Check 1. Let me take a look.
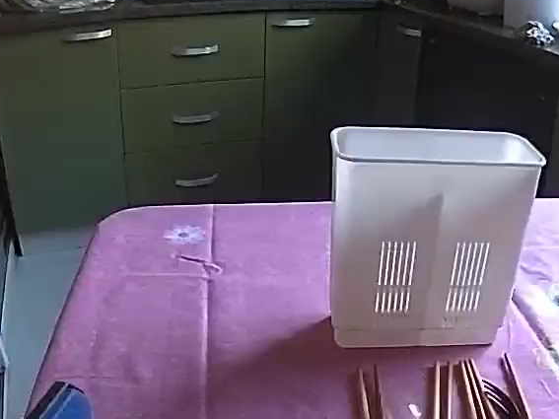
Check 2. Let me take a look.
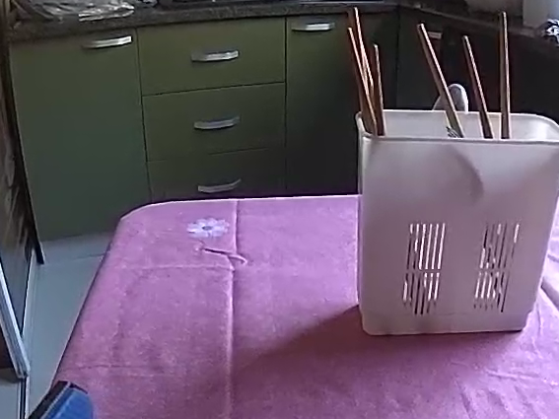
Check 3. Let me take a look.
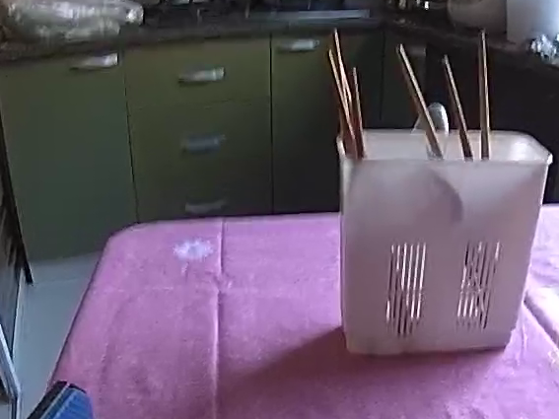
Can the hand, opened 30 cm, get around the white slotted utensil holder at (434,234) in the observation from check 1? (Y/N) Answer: Y
